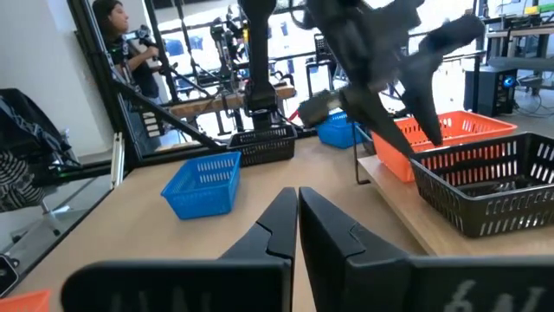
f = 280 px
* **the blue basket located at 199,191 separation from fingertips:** 36.6 centimetres
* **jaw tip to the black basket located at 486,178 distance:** 36.8 centimetres
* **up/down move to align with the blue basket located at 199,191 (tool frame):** 15.4 centimetres down
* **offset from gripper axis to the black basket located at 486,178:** 26.3 centimetres right, 10.0 centimetres down
